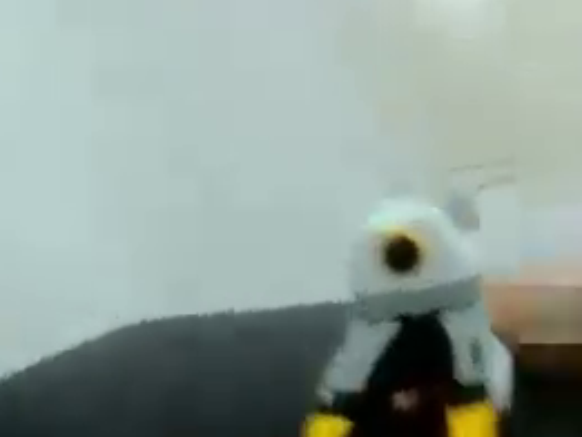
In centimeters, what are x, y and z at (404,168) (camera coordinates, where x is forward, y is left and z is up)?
(74.1, -18.4, 8.0)

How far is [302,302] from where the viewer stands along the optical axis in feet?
2.579

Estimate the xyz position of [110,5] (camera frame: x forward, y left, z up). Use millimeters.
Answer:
(804, 326, 423)

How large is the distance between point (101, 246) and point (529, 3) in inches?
33.91

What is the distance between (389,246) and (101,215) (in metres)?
0.632

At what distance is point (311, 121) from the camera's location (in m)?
0.760

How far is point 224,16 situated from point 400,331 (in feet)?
2.203

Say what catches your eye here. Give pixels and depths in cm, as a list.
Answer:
- pale wall (7, 43): 59.7 cm

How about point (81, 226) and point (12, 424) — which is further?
point (81, 226)

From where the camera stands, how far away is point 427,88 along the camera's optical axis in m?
0.723

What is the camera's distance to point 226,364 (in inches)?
19.88

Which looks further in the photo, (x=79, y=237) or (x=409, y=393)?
(x=79, y=237)

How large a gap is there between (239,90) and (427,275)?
1.940 ft

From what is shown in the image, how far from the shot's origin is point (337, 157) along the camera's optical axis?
2.484 feet

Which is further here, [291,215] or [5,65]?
[291,215]

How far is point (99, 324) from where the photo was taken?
0.727 m

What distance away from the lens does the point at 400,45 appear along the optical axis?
28.54 inches

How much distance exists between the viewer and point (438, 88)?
72.0 centimetres
